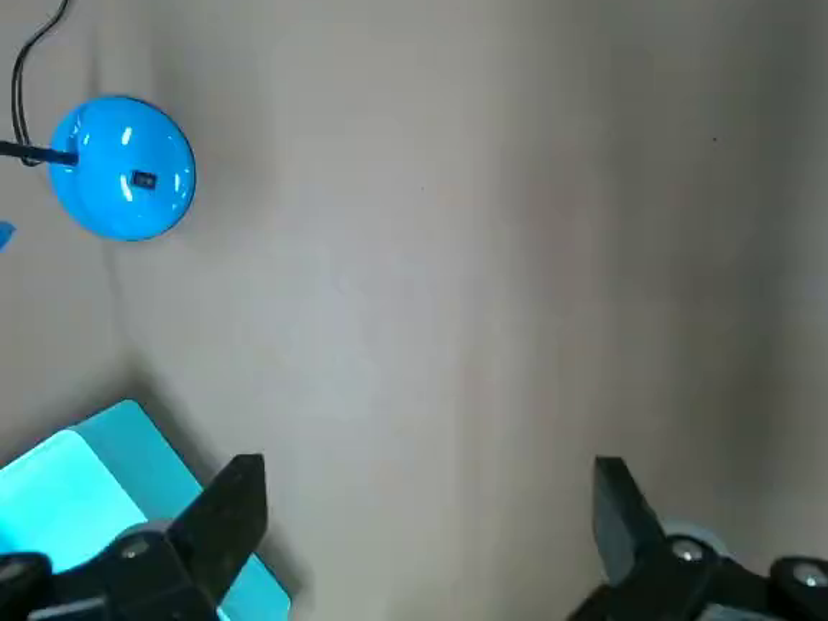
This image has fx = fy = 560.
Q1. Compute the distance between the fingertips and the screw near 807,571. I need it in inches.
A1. 3.6

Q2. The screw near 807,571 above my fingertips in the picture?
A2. no

